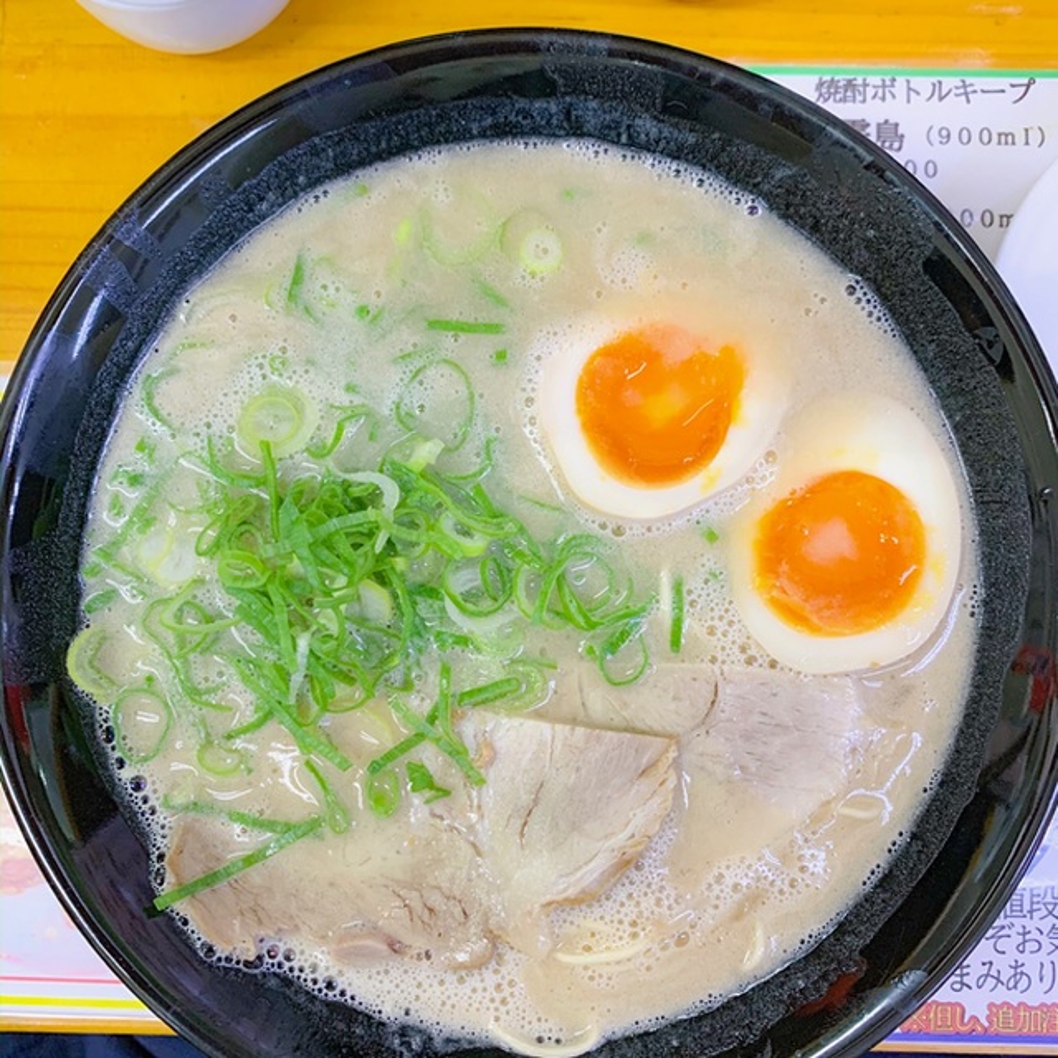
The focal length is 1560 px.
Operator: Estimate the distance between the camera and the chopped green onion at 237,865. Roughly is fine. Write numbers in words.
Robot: Three hundred eleven millimetres
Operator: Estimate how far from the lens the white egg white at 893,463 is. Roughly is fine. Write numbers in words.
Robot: Three hundred six millimetres
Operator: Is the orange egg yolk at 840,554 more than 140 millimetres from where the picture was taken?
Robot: Yes
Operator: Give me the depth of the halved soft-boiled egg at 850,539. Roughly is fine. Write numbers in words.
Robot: Three hundred two millimetres
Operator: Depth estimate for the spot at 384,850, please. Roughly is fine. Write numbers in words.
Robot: Three hundred thirteen millimetres
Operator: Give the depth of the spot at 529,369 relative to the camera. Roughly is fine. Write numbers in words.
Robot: Three hundred fourteen millimetres
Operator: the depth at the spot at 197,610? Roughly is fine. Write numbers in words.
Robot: Three hundred twelve millimetres
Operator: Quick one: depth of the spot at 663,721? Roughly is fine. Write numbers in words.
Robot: Three hundred ten millimetres
